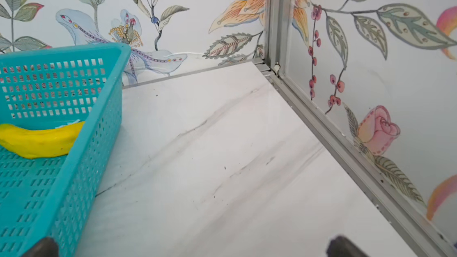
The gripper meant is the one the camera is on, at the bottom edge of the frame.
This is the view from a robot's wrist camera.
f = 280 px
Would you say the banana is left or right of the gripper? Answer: Left
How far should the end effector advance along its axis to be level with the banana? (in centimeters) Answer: 23.2 centimetres
